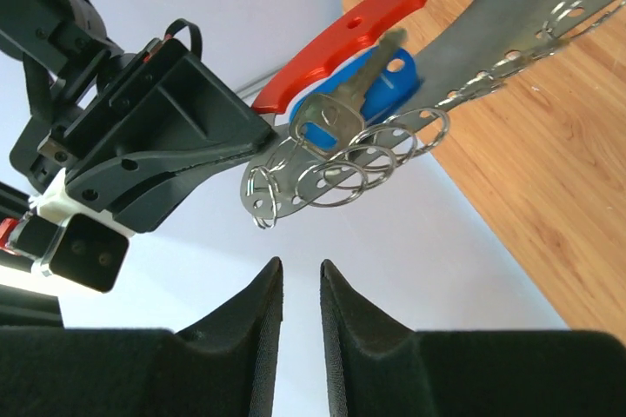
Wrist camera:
the red handle left/right of gripper: Right
the blue-headed key horizontal side vs hand: Right
gripper advance to level with the blue-headed key: 6.1 cm
